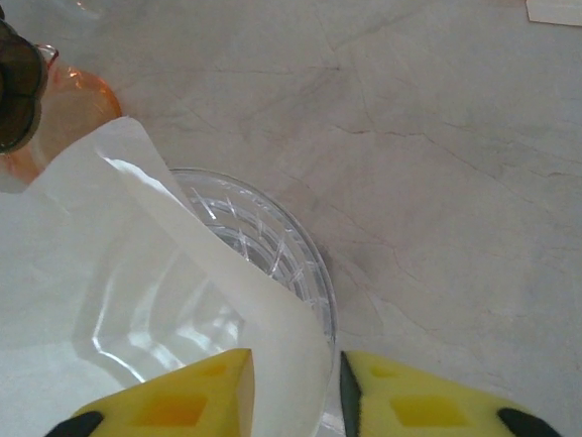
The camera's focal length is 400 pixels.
Query: Report the depth value at the spot at pixel 81,255. [cm] Number only.
Result: 13.7
Query: What's the distance to the spot at pixel 496,44 from the camera position? [cm] Number only.
Result: 29.1
Query: How far from the camera would you say the filter at 76,239 is? [cm] Number only.
Result: 13.2
Query: Is distance camera to the spot at pixel 521,162 smaller than 46 cm? Reply YES or NO.
Result: YES
Query: Along the viewing direction, how far away is the spot at pixel 44,119? [cm] Number only.
Result: 33.7
Query: Length of the straight line joining the filter at 76,239 and the spot at pixel 11,290? [cm] Number only.
Result: 2.4
